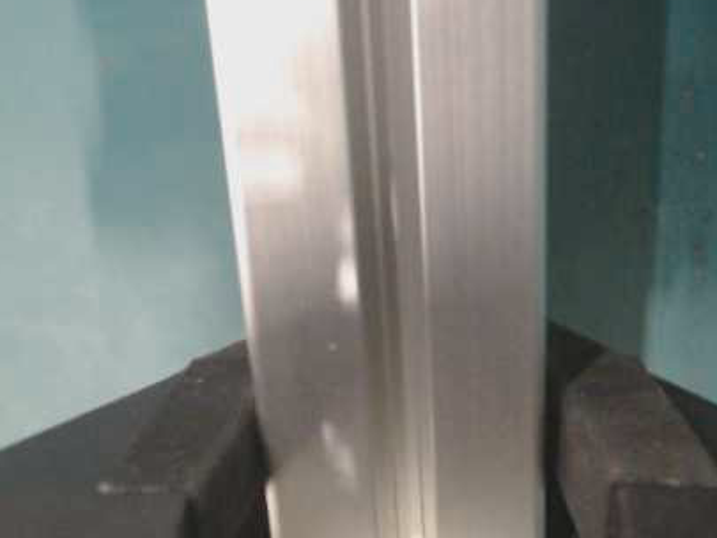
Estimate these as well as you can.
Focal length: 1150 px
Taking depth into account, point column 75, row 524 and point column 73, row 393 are 9.4 cm apart.
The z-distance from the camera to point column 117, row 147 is 16.2 cm.
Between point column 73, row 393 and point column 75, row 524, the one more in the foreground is point column 75, row 524.
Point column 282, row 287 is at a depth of 11.5 cm.
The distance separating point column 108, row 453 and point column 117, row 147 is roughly 7.1 cm.
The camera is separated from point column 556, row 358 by 12.8 cm.
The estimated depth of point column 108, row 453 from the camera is 10.0 cm.
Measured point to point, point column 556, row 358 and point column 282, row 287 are 3.4 cm apart.
